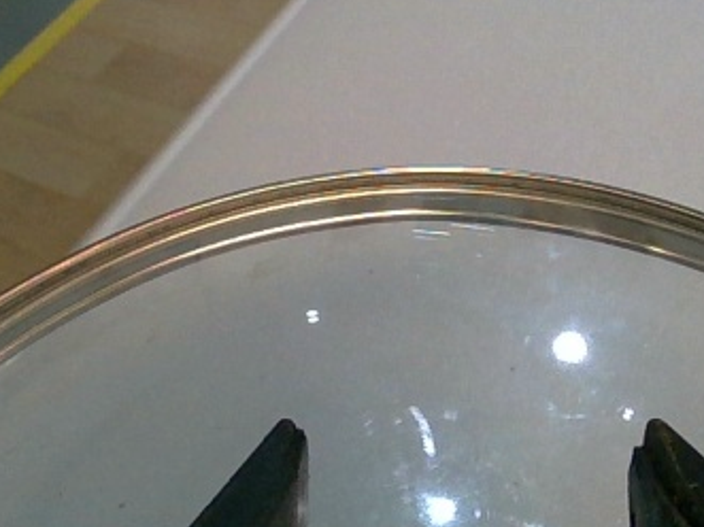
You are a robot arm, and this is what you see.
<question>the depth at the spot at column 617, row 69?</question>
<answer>37.3 centimetres</answer>
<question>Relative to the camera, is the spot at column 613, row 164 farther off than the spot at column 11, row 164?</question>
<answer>no</answer>
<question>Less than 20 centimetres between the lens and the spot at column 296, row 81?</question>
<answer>no</answer>
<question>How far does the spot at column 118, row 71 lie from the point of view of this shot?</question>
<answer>167.9 centimetres</answer>
